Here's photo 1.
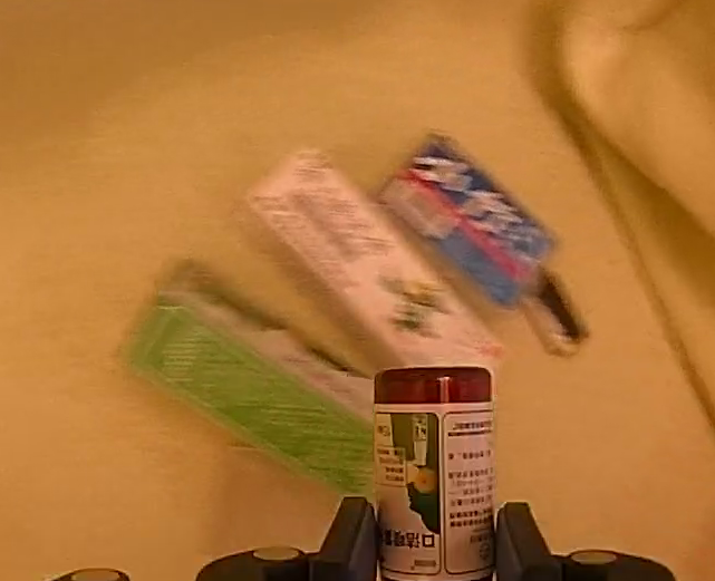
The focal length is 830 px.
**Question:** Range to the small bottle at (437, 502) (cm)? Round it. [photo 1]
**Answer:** I'd say 14 centimeters.

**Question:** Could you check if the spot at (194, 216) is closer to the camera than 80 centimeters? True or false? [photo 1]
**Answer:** true

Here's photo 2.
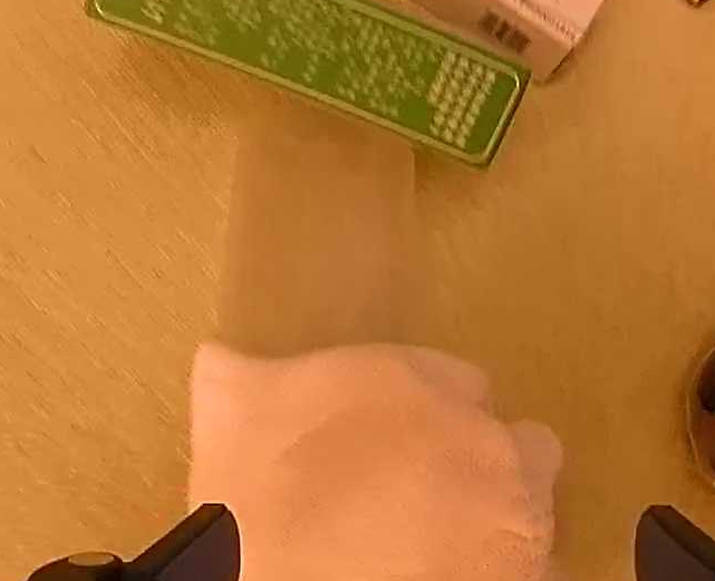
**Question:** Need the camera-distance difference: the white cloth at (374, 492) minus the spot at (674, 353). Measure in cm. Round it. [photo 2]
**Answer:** About -7 centimeters.

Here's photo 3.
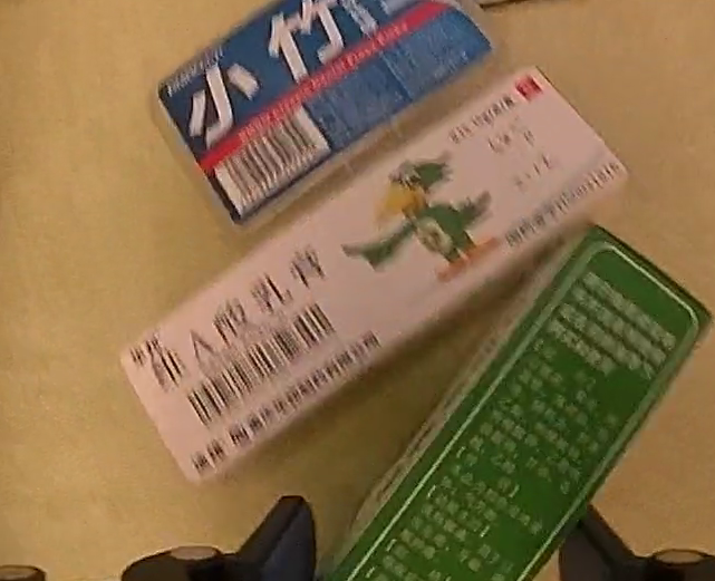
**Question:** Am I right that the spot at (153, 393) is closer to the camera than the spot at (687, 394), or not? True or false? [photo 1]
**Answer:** true

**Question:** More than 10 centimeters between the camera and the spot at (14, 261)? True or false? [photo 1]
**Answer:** true

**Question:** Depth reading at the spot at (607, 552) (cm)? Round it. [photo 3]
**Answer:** Maybe 11 centimeters.

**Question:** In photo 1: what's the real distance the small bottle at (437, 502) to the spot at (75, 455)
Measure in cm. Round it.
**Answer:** About 19 centimeters.

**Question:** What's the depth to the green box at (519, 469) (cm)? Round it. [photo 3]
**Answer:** The camera is 13 centimeters from the green box at (519, 469).

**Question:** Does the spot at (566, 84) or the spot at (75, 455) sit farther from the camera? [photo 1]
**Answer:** Probably the spot at (566, 84).

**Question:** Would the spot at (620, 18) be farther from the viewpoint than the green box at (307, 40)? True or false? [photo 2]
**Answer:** true

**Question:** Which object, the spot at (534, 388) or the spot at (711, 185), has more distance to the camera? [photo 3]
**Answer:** The spot at (711, 185) sits farther back.

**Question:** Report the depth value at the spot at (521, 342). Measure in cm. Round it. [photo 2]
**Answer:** Estimated at 24 centimeters.

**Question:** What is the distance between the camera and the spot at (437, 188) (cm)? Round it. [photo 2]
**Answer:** Maybe 25 centimeters.

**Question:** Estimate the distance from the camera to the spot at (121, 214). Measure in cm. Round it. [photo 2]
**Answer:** Its depth is about 23 centimeters.

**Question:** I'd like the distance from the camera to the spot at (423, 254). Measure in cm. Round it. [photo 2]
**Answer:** The spot at (423, 254) sits about 24 centimeters away.

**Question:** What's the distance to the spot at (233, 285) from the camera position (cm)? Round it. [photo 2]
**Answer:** I'd estimate 23 centimeters.

